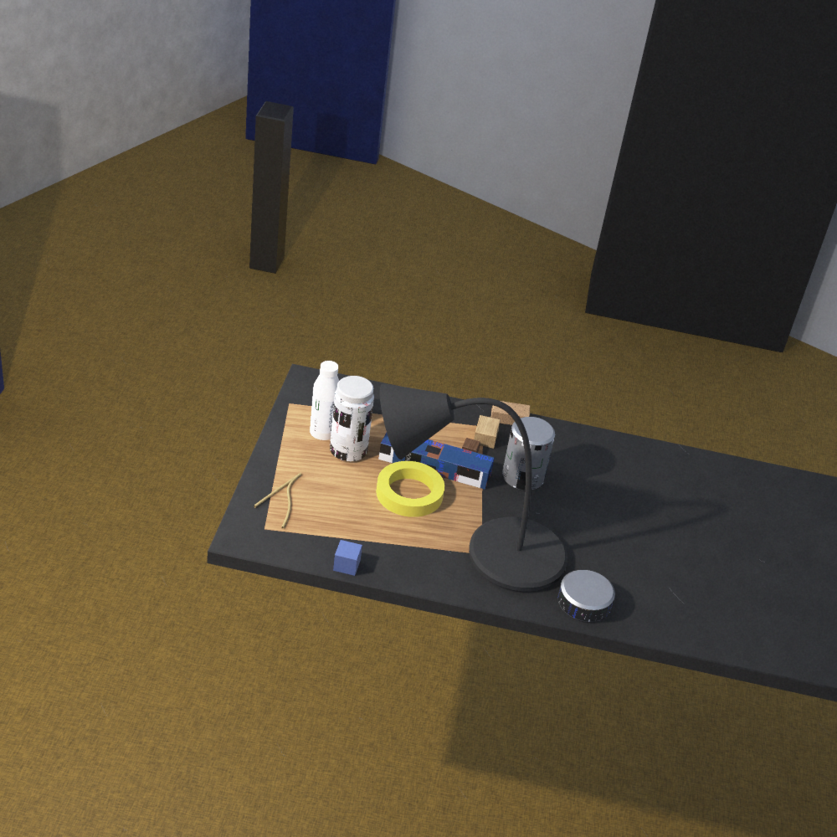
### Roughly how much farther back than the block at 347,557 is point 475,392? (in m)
approximately 1.86 m

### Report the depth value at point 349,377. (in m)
approximately 2.20 m

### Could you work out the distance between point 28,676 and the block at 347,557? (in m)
approximately 1.21 m

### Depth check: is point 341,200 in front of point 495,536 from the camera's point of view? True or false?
false

